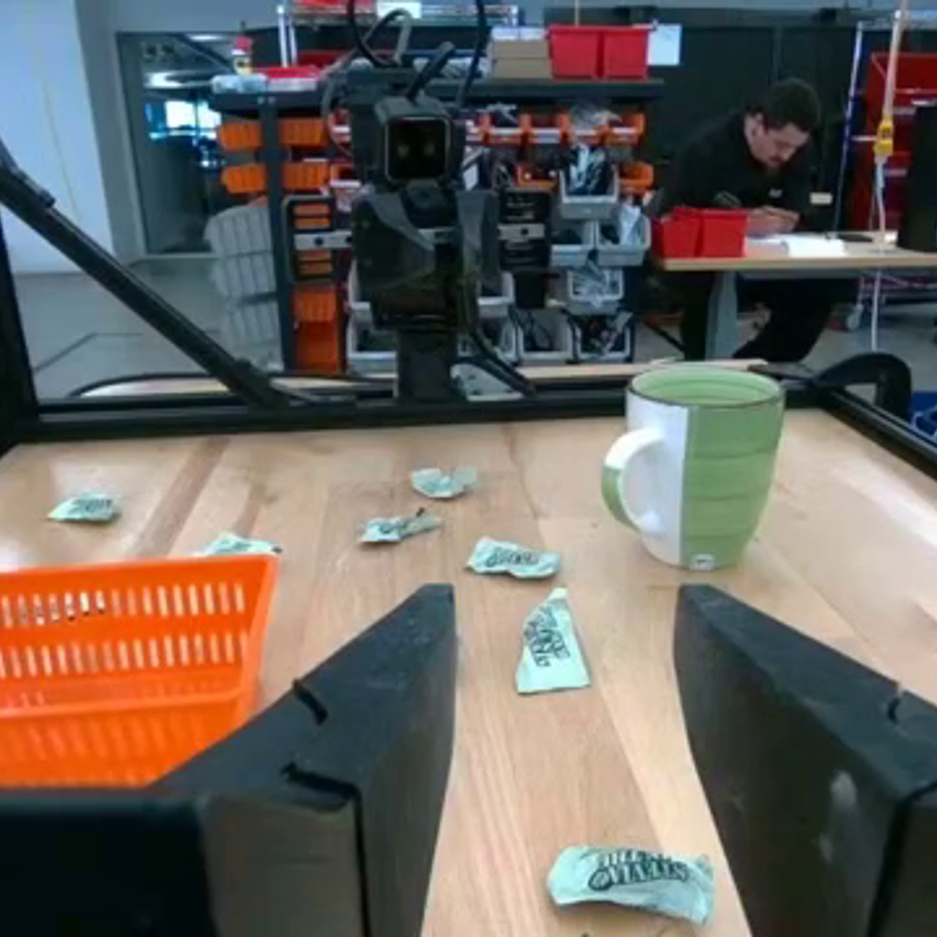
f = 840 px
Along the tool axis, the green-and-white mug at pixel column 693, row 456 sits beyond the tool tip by 0.333 m.
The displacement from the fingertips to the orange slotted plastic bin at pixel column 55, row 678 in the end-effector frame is 0.210 m left, 0.170 m down and 0.238 m forward.
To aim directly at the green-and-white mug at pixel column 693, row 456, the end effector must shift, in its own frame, down.
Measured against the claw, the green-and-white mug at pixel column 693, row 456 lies right.
